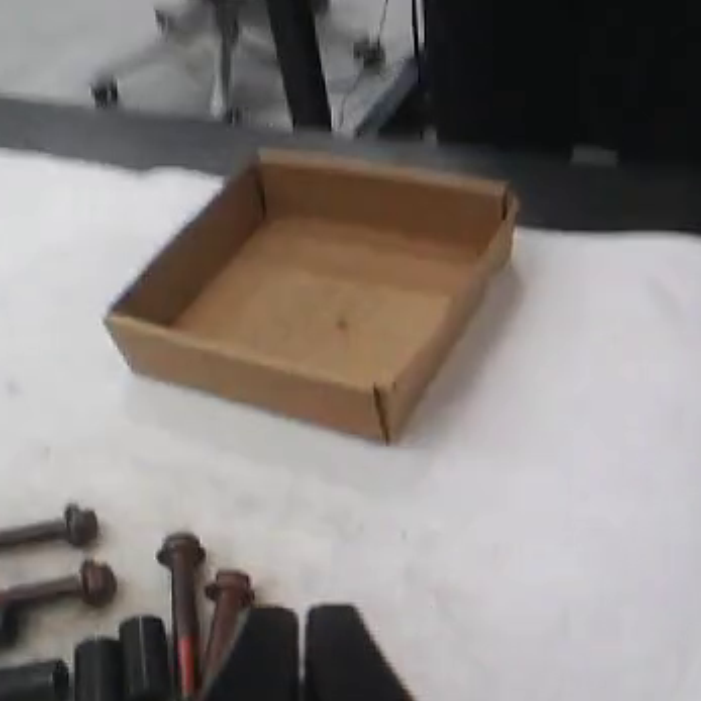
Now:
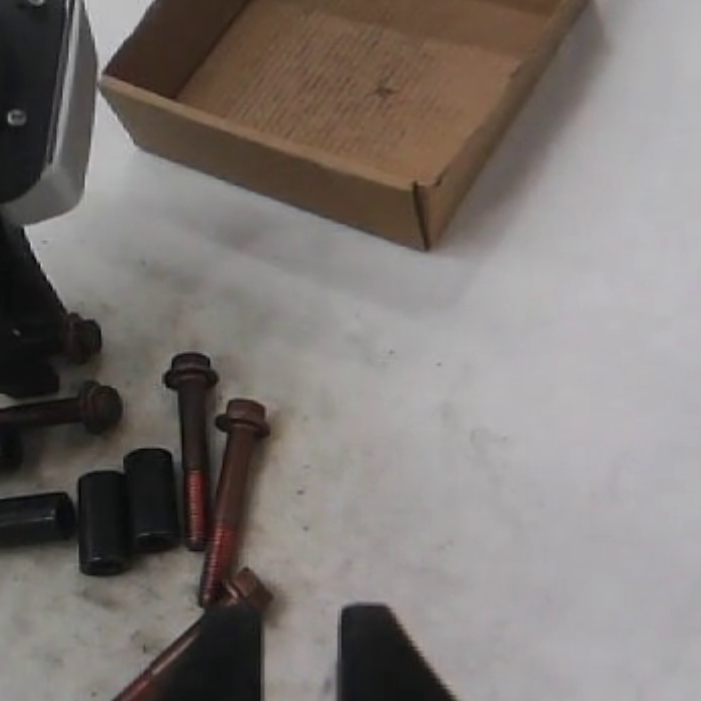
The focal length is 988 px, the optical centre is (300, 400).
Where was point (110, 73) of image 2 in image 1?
[113, 311]
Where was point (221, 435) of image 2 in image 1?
[209, 604]
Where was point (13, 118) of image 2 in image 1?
moved
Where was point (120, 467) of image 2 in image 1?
[114, 634]
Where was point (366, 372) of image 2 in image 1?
[339, 545]
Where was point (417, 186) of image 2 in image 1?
[377, 390]
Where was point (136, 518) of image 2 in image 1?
[129, 678]
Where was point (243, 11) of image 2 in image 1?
[223, 268]
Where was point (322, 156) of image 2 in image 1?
[296, 365]
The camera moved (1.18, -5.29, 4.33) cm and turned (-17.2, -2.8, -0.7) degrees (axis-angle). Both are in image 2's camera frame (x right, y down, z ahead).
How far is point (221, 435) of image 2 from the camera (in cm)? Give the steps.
Match in image 1: (209, 604)
Lens distortion: small
With the camera's turn undone = (209, 604) rotated by (17.2, 2.8, 0.7) degrees = (258, 303)
Parallax in y = 303 - 435 = -132 px
Pixels from centre = 303 - 400 = -97 px
Depth = (focal length * move down - pixels from centre * move ahead) / parallax = (988 * (-5.29) - (-97) * 4.33) / (-132) = (-5226.52 - (-420.01)) / (-132) = -4806.51 / (-132) = 36.4 cm
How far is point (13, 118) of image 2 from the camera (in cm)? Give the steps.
Match in image 1: it moved, so can't triangulate
Depth ~ 25.5 cm
